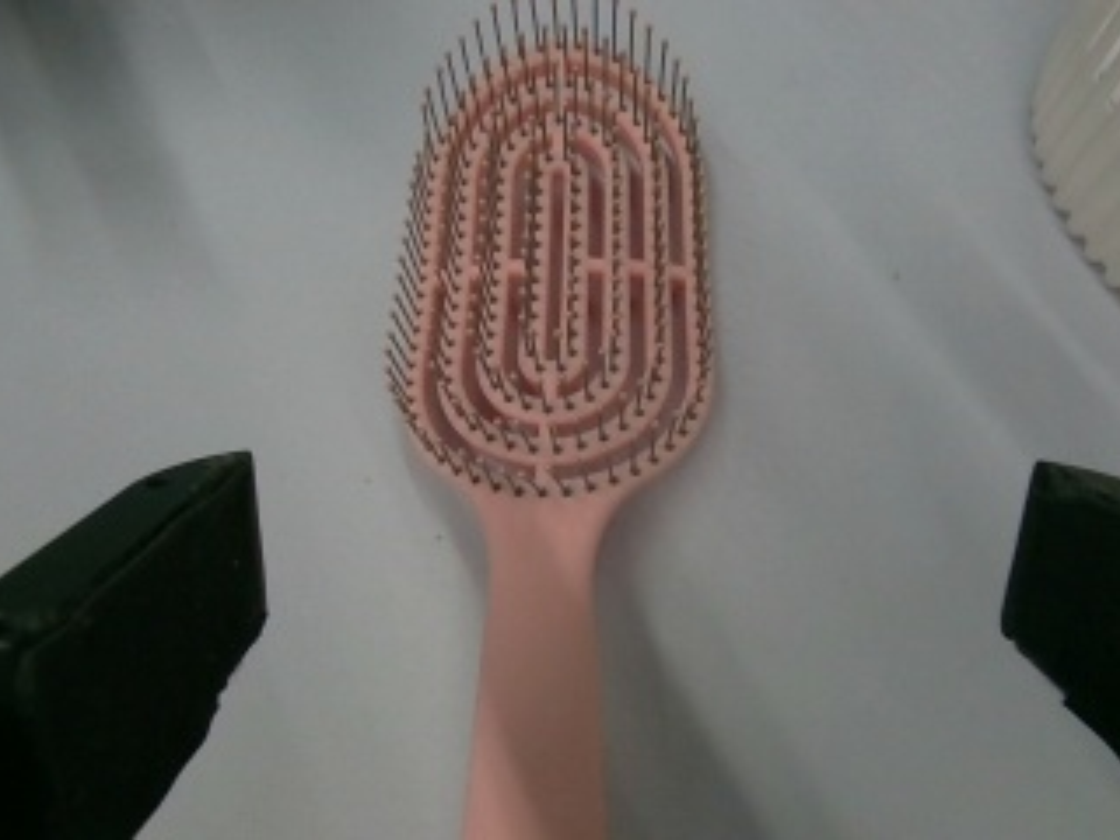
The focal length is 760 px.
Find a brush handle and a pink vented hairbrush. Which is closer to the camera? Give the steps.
Brush handle: pixel (533, 799), depth: about 12.7 cm
Pink vented hairbrush: pixel (554, 372), depth: about 16.5 cm
Comparison: 12.7 < 16.5
Answer: brush handle
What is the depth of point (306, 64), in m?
0.222
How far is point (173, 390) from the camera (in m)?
0.188
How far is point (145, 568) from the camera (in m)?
0.066
